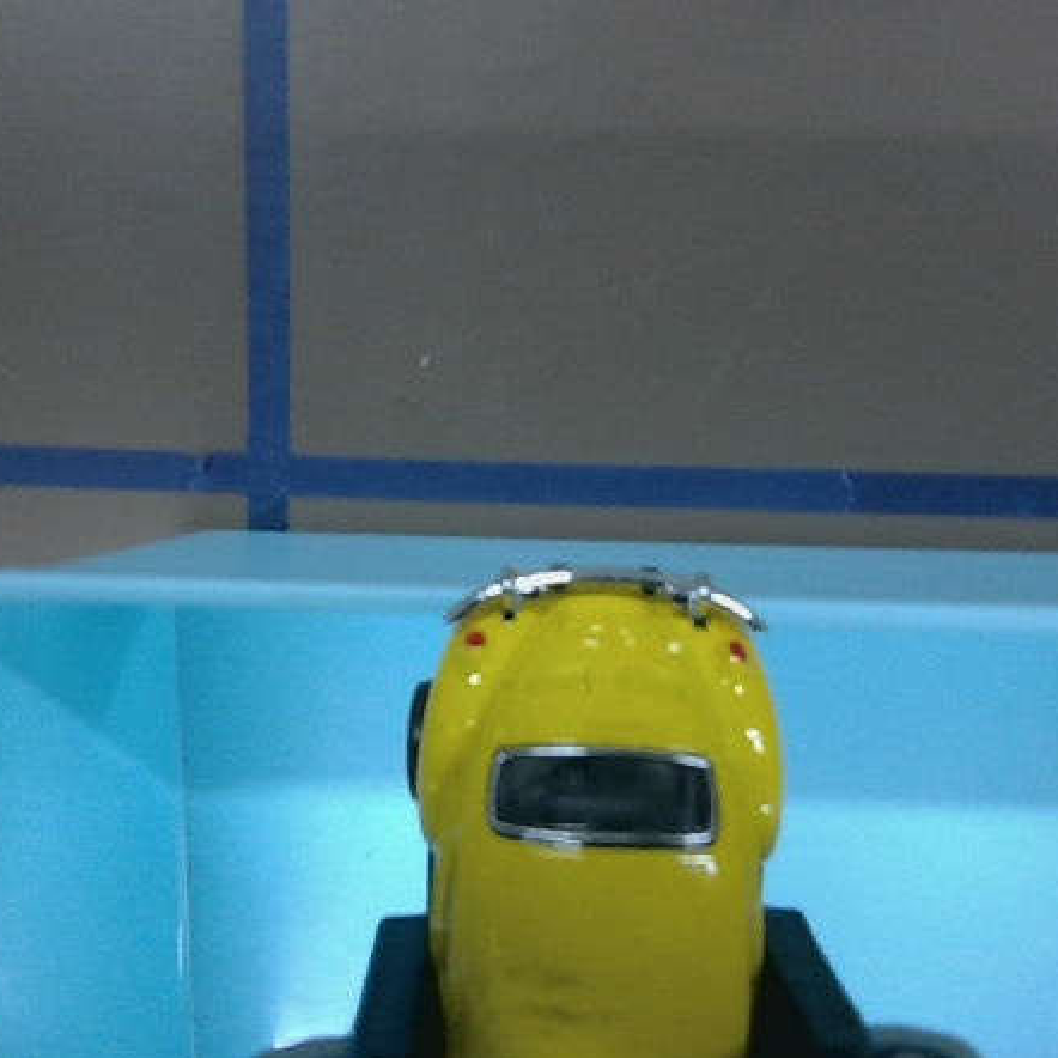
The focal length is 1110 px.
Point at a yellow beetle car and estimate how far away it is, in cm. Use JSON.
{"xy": [599, 755], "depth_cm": 13.5}
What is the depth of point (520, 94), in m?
0.248
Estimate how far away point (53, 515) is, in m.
0.270
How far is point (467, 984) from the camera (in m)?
0.133
